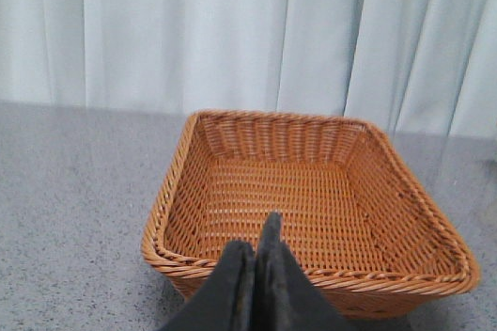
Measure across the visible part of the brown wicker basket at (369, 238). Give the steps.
Physical size ~ 24.4 cm
Edges: (159, 194), (455, 230)
Size in pixels = sqrt((455 - 159)**2 + (230 - 194)**2) = 298 px
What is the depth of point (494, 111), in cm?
79.2
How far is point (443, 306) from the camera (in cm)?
39.1
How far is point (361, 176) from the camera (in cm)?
54.6
